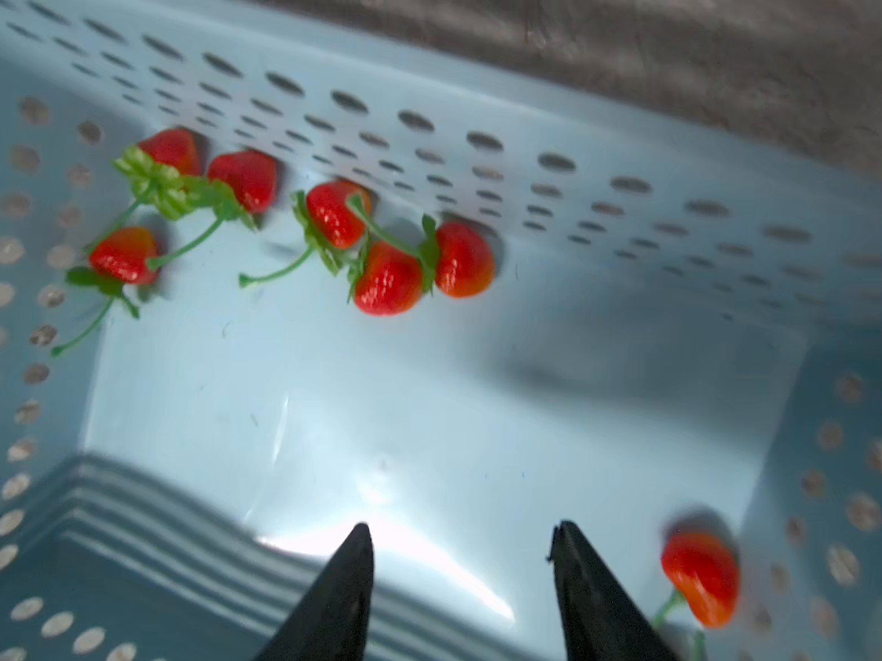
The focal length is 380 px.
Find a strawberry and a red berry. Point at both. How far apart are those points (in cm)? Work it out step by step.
Strawberry: pixel (466, 261), depth ~ 13.5 cm
Red berry: pixel (390, 280), depth ~ 13.7 cm
Gap across the image ~ 2.8 cm
Depth gap = 13.7 - 13.5 = 0.2 cm
Distance = sqrt(gap across the image**2 + depth gap**2) = sqrt(2.8**2 + 0.2**2) = 2.8 cm
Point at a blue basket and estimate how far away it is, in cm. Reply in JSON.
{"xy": [740, 336], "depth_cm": 13.7}
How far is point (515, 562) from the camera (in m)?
0.150
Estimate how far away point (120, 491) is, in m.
0.166
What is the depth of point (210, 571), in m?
0.164
